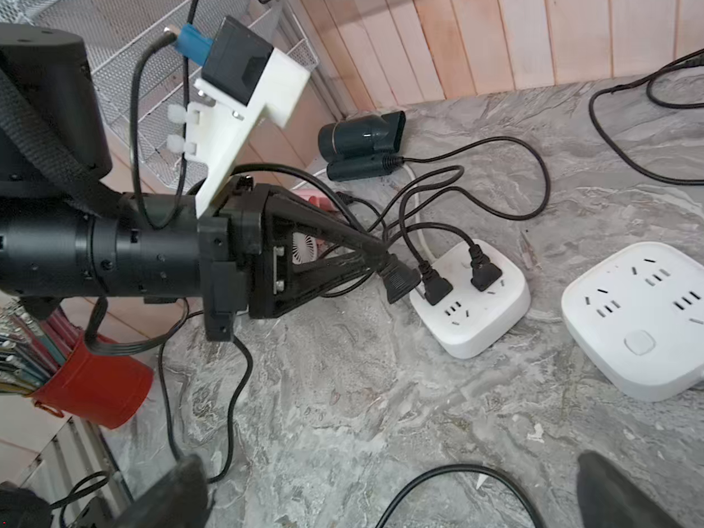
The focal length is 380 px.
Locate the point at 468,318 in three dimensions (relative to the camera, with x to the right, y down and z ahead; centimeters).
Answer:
(10.8, 4.6, 33.4)

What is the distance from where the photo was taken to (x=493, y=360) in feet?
1.077

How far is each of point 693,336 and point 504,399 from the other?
0.140 m

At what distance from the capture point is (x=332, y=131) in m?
0.676

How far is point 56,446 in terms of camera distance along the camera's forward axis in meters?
0.646

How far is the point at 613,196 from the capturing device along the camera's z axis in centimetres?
35.7

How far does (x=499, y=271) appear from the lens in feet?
1.112

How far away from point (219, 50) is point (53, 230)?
0.119 metres

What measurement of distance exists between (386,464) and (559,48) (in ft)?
1.850

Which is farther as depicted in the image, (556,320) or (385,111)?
(385,111)

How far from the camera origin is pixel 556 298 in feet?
1.076

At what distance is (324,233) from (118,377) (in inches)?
19.00

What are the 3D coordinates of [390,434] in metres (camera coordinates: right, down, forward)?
(0.037, 0.145, 0.342)

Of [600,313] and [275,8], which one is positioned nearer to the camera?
[600,313]

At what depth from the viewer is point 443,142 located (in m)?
0.586

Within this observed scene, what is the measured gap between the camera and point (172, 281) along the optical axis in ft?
0.729

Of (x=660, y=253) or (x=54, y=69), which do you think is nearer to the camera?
(x=54, y=69)

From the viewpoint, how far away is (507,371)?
12.39 inches

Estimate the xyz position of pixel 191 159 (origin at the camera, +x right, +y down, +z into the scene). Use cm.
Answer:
(-8.8, -5.4, 22.1)

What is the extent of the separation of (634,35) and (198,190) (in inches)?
21.99

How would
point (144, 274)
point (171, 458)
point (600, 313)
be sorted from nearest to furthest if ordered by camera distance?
point (144, 274) < point (600, 313) < point (171, 458)

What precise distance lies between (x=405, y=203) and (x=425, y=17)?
34.0 cm

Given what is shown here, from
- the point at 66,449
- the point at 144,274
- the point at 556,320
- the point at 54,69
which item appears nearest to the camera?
the point at 54,69
